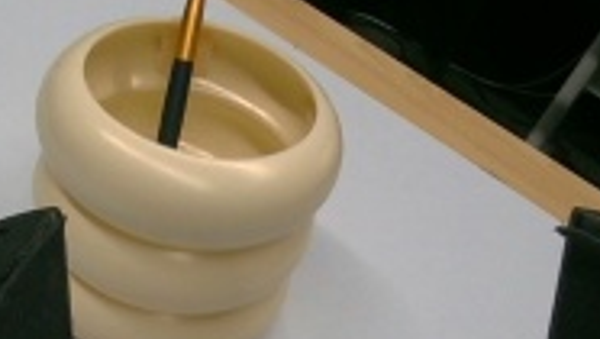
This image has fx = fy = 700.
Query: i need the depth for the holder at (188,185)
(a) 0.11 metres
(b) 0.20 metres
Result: (b)
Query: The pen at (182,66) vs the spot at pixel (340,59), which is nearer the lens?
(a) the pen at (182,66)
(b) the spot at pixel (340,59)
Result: (a)
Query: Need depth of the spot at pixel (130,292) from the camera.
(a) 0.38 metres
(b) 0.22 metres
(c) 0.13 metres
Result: (b)
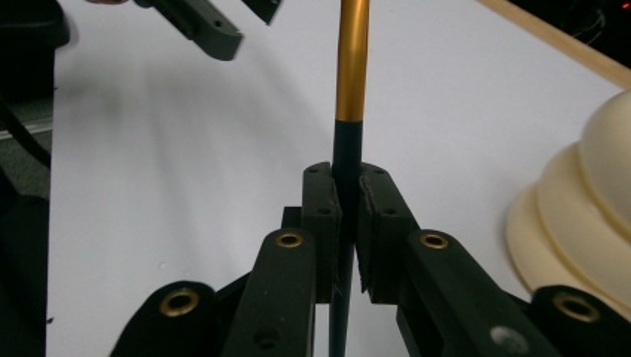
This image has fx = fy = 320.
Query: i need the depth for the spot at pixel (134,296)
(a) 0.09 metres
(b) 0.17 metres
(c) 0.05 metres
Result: (b)
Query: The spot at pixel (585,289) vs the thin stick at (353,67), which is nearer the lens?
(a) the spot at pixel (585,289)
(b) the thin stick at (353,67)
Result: (b)
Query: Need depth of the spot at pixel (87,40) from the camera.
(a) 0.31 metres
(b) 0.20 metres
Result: (a)
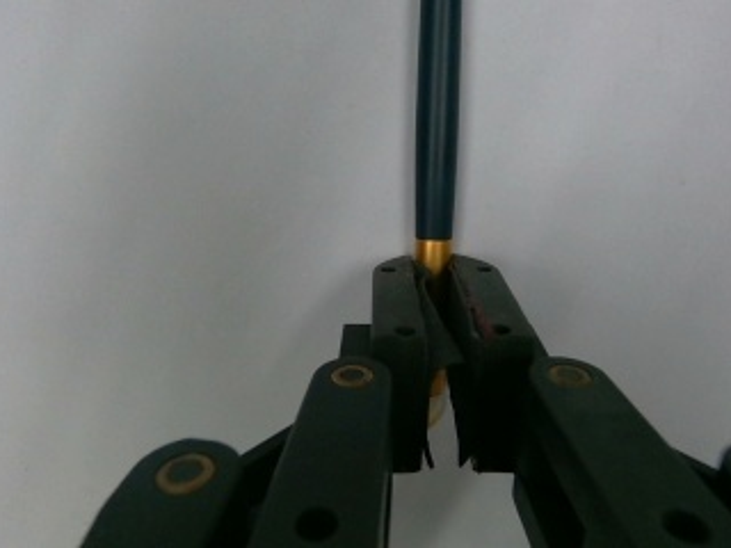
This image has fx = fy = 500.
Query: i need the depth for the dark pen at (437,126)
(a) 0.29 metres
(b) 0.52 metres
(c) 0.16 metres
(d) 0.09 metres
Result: (d)
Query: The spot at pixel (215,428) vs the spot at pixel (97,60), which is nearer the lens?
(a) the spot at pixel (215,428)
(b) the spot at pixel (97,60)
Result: (b)
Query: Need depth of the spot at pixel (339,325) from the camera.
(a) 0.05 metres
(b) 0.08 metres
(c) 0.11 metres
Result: (c)
